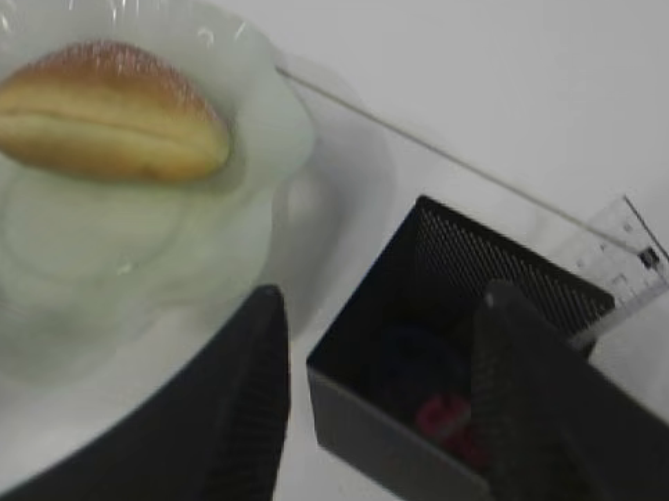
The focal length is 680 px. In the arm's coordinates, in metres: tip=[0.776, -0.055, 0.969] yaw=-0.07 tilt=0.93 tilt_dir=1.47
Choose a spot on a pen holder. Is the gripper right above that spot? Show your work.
Pen holder: at (396, 438)
Spot straight below the gripper: (364, 394)
Error right in the image ≈ 0.010 m
Error up in the image ≈ -0.010 m
Image right, in the arm's axes = (cos(yaw), sin(yaw)) = (cos(-0.07), sin(-0.07)) = (0.998, -0.070)
Image up, in the arm's axes = (-sin(yaw), cos(yaw)) = (0.070, 0.998)
Move = error right · image right + error up · image up = 0.010 · (0.998, -0.070) + (-0.010) · (0.070, 0.998) = (0.009, -0.011) m
New position = tip + move = (0.776, -0.055) + (0.009, -0.011) = (0.785, -0.066) m
Length of the move = √(0.009² + (-0.011)²) = 0.014 m
Lined up (within 0.02 m)? 0.014 < 0.02, so yes
